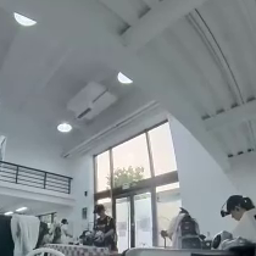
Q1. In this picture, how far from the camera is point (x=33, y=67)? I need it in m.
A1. 4.73

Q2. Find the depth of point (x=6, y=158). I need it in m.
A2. 5.42

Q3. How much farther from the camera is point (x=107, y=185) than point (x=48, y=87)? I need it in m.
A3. 0.94

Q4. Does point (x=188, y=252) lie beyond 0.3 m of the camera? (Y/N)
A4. N

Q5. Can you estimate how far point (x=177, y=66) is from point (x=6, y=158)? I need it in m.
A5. 5.83

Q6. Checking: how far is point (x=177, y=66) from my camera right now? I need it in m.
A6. 2.23

